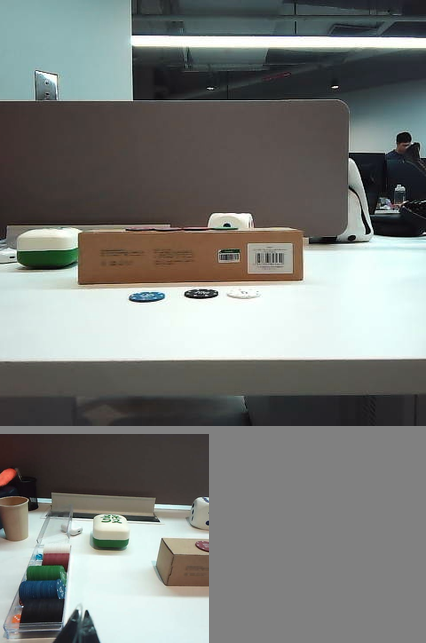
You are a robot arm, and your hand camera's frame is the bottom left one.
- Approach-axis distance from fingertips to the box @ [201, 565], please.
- 22.2 cm
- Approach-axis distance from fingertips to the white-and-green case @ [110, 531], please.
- 33.8 cm
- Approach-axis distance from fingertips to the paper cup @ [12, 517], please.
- 35.8 cm
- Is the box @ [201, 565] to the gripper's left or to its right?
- right
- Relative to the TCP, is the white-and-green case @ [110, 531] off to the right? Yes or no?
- yes
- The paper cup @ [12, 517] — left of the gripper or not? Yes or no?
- yes
